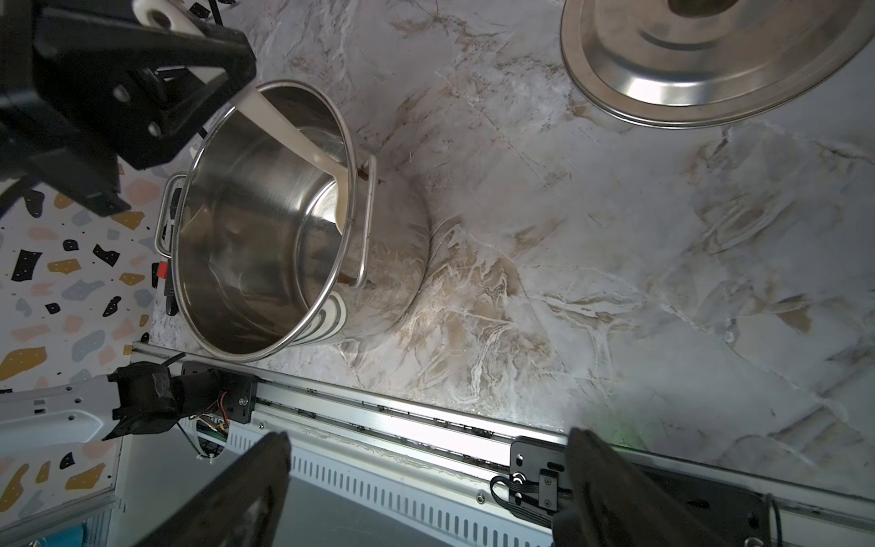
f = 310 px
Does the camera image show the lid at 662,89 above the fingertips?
Yes.
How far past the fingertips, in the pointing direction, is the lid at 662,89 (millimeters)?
That'd be 286 mm.
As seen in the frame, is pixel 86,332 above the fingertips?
Yes.
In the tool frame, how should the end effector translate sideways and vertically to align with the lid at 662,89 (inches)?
Go 8.9 in right and 4.1 in up.
